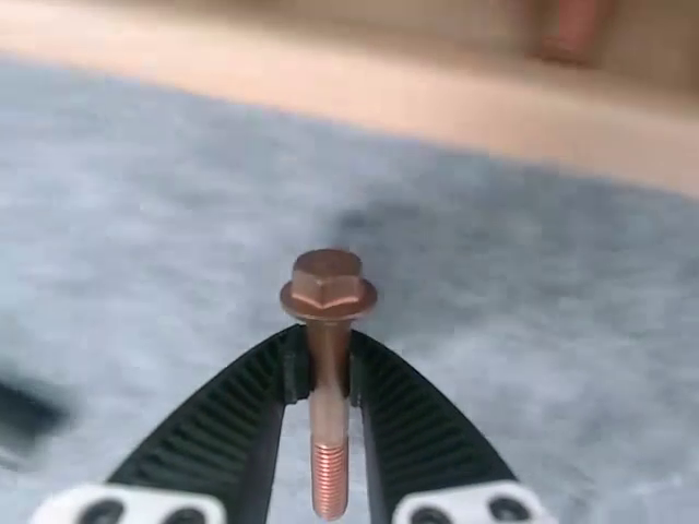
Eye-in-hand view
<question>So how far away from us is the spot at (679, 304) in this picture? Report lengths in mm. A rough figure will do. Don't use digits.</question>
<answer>One hundred twenty-five millimetres</answer>
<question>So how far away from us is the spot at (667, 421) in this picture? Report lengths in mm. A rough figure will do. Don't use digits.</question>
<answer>One hundred forty-three millimetres</answer>
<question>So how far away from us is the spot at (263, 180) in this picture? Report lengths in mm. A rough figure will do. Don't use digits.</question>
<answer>One hundred twelve millimetres</answer>
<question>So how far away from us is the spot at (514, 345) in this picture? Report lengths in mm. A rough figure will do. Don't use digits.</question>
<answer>One hundred thirty-one millimetres</answer>
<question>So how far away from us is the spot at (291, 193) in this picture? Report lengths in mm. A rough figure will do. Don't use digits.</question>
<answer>One hundred thirteen millimetres</answer>
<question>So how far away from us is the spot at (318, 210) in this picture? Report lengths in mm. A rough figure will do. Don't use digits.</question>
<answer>One hundred fifteen millimetres</answer>
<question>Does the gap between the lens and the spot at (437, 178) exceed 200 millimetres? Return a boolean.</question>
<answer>False</answer>
